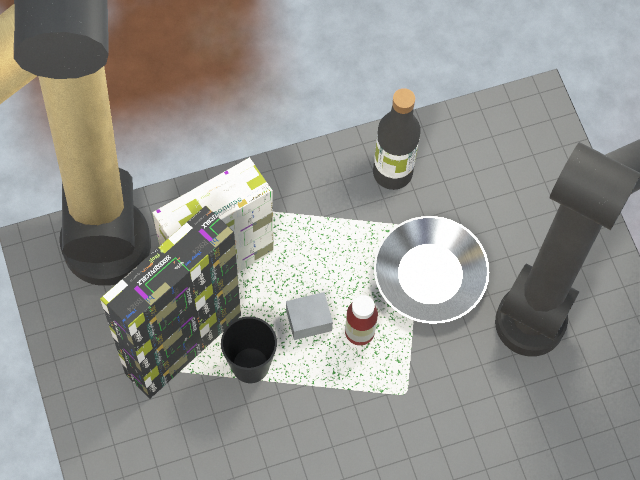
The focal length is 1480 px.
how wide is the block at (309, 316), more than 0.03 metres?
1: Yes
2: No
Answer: 1
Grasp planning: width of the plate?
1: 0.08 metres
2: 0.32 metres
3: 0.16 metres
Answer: 3
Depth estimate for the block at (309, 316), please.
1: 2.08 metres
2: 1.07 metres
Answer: 1
